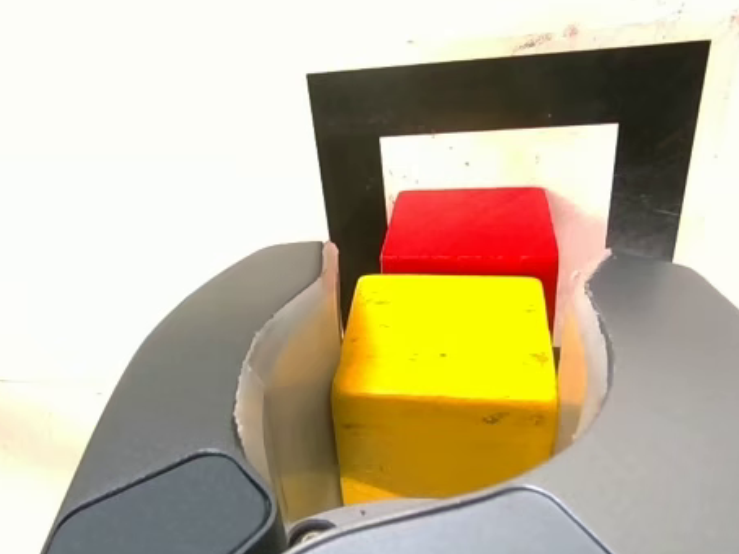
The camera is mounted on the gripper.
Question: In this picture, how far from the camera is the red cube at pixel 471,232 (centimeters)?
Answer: ~16 cm.

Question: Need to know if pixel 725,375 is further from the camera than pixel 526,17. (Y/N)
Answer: N.

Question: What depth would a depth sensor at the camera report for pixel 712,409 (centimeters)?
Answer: ~7 cm.

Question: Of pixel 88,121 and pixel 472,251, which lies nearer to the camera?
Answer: Pixel 472,251.

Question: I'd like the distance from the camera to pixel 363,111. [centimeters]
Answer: ~17 cm.

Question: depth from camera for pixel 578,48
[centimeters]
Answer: ~16 cm.

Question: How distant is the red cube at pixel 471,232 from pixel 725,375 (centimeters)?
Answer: ~9 cm.

